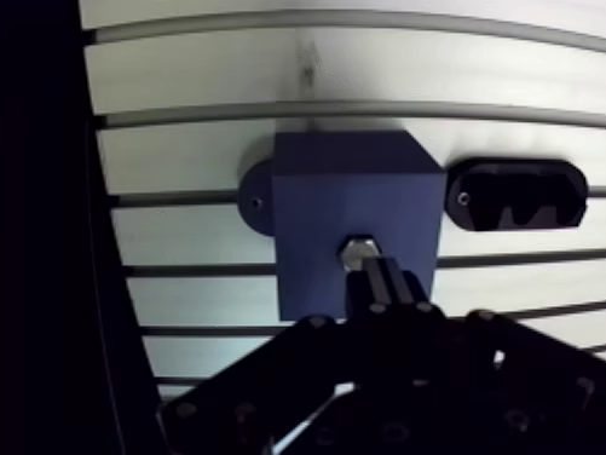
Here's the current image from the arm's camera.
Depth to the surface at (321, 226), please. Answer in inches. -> 7.9 inches
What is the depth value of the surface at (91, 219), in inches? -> 10.1 inches
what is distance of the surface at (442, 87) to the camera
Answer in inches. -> 9.6 inches
